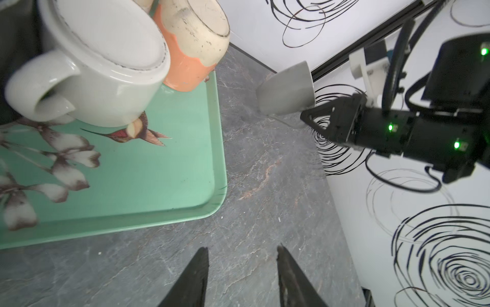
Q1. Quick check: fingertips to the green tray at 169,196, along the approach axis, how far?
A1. 9.7 cm

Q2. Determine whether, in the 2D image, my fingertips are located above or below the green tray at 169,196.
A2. below

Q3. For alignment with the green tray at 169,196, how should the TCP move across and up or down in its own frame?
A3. 8.6 cm left; 4.3 cm down

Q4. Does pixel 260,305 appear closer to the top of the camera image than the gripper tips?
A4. no

